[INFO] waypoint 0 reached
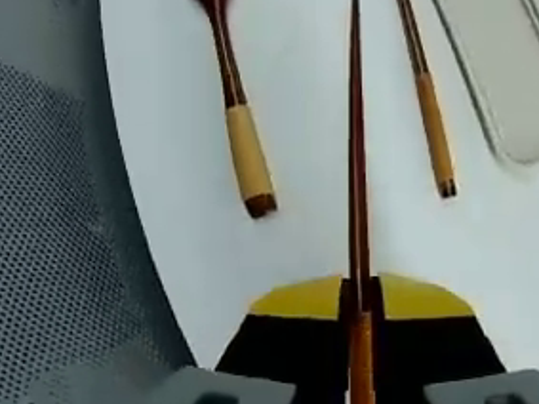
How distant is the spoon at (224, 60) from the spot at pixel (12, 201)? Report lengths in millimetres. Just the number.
150
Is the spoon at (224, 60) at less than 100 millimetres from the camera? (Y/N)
N
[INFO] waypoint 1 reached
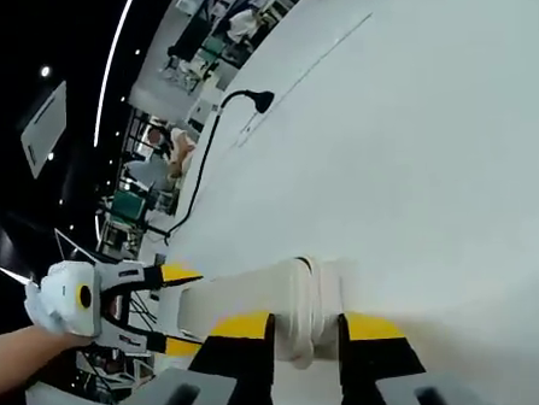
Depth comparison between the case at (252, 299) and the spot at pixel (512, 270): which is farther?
case at (252, 299)
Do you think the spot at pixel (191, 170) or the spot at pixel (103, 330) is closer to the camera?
spot at pixel (103, 330)
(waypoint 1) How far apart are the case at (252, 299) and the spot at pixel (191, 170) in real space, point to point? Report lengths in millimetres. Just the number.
706
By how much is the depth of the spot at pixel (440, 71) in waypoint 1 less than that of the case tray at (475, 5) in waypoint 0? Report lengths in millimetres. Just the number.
52
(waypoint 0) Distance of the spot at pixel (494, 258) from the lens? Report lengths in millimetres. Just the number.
171
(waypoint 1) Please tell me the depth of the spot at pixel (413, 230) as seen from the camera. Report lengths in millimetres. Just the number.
112
